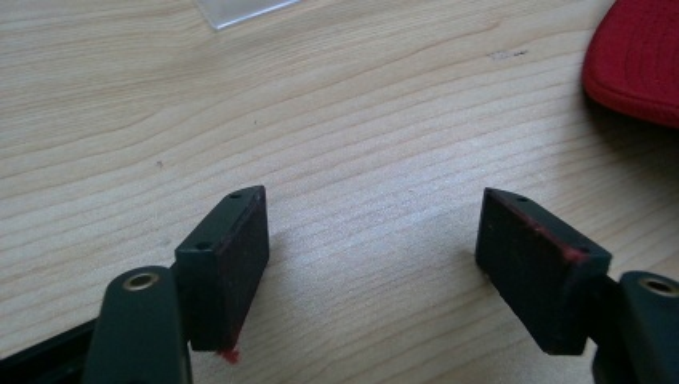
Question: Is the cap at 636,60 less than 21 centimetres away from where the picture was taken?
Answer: yes

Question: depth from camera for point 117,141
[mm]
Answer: The depth is 127 millimetres.

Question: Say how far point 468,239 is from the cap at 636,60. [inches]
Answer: Looks like 4.4 inches.

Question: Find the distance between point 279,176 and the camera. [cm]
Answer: Roughly 12.0 centimetres.

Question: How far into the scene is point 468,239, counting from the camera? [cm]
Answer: Point 468,239 sits about 10.9 centimetres away.

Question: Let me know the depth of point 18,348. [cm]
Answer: Close to 9.3 centimetres.

